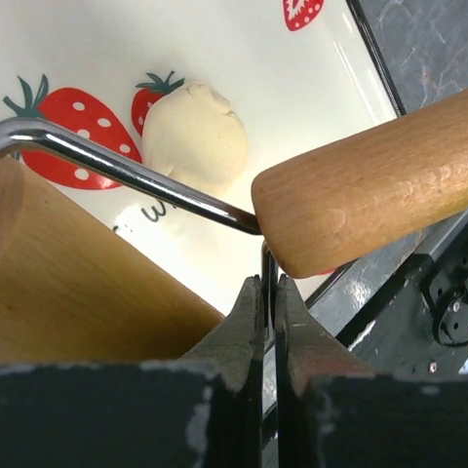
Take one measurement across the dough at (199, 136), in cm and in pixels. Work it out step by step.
Actual size ≈ 6.0 cm
Endpoints: (147, 113), (247, 157)
Size in the image = √((247 − 147)² + (157 − 113)²) = 109 px
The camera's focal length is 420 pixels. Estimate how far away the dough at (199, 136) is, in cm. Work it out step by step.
Distance = focal length × actual size ÷ size in the image = 420 × 6.0 ÷ 109 = 23.1 cm
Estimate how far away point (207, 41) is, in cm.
23.4
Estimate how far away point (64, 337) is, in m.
0.084
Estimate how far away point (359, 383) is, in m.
0.033
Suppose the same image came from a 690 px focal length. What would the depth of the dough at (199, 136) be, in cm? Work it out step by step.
Distance = focal length × actual size ÷ size in the image = 690 × 6.0 ÷ 109 = 38.0 cm
